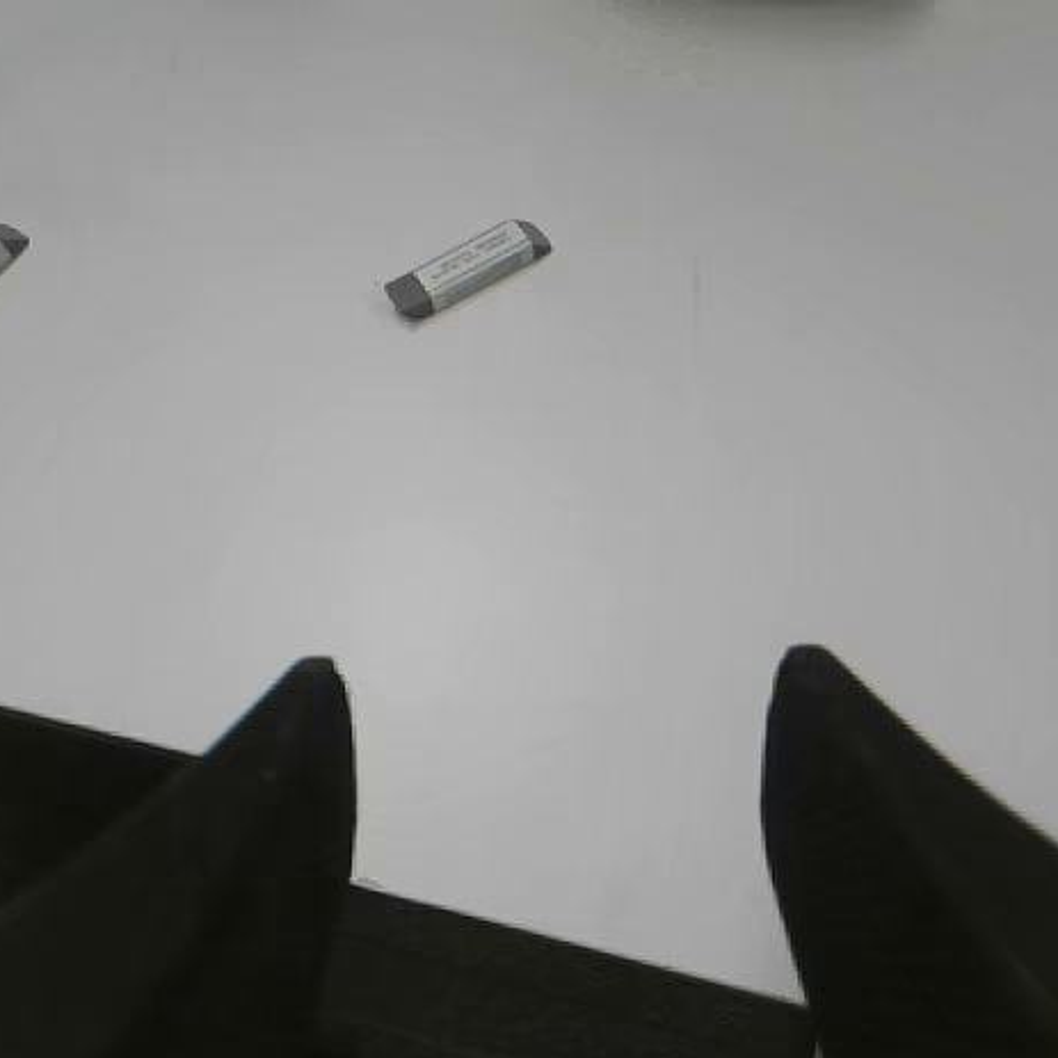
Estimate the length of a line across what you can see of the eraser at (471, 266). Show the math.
Real span ~ 6.0 cm
Edges: (396, 306), (538, 231)
Apparent span = sqrt((538 - 396)**2 + (306 - 231)**2) = 161 px
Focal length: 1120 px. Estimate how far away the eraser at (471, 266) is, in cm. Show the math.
Depth = focal length * real span / apparent span = 1120 * 6.0 / 161 = 41.7 cm
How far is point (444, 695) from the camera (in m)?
0.34
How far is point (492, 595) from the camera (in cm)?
36.0
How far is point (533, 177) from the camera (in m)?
0.44
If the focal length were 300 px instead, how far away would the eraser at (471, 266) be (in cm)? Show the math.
Depth = focal length * real span / apparent span = 300 * 6.0 / 161 = 11.2 cm
